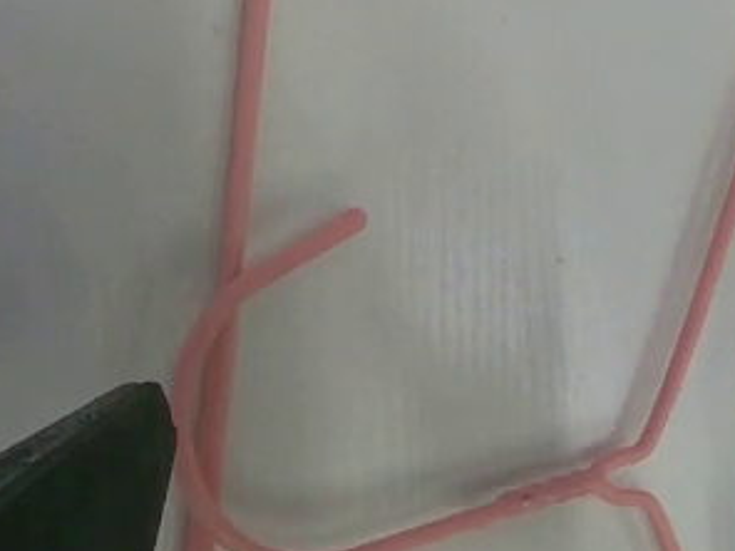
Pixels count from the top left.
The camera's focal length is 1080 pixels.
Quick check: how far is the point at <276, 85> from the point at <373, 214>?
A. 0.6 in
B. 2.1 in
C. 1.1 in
C. 1.1 in
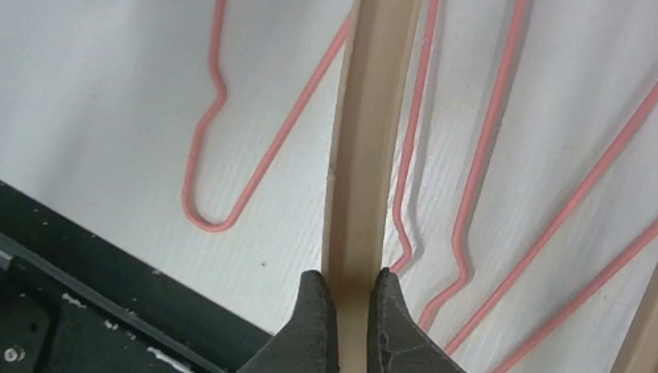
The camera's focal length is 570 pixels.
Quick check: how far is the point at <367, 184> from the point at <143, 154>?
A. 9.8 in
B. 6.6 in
A. 9.8 in
